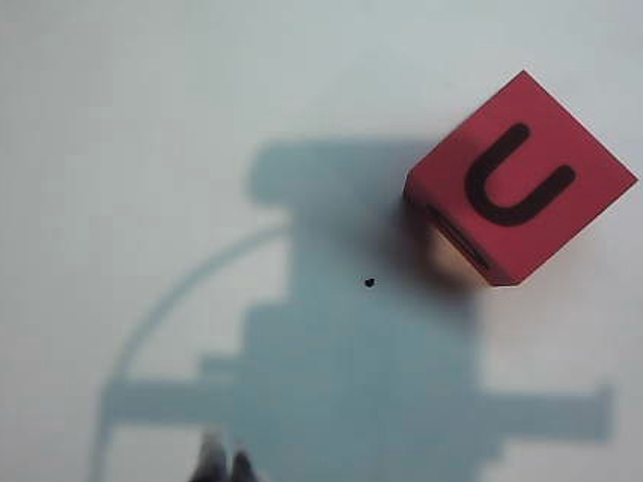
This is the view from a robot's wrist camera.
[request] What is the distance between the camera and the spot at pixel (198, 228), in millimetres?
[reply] 280 millimetres.
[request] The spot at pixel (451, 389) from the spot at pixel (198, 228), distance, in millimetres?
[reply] 118 millimetres.
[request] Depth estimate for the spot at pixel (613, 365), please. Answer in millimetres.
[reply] 264 millimetres.
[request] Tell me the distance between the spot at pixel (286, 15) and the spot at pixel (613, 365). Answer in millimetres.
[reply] 188 millimetres.
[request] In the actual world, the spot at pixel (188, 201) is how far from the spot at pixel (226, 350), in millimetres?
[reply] 63 millimetres.
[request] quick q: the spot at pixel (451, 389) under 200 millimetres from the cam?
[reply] No.
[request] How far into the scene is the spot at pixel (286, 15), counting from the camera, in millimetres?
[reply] 285 millimetres.
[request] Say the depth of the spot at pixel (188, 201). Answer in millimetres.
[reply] 281 millimetres.
